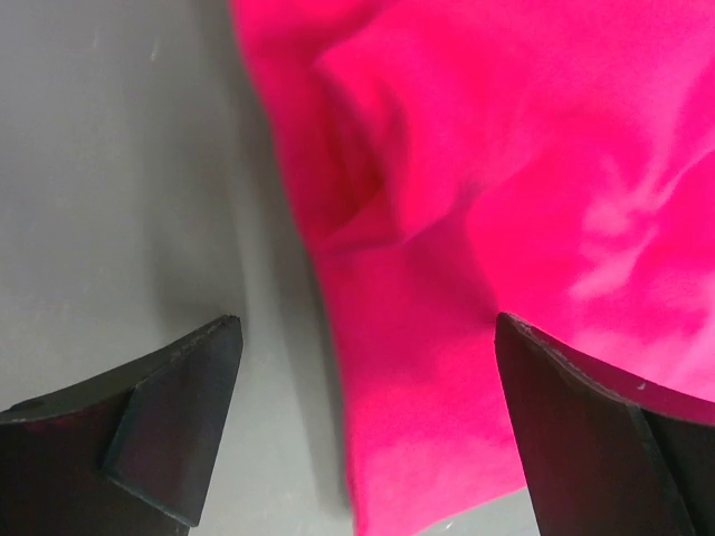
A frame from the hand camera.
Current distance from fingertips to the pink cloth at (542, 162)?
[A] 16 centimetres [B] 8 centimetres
B
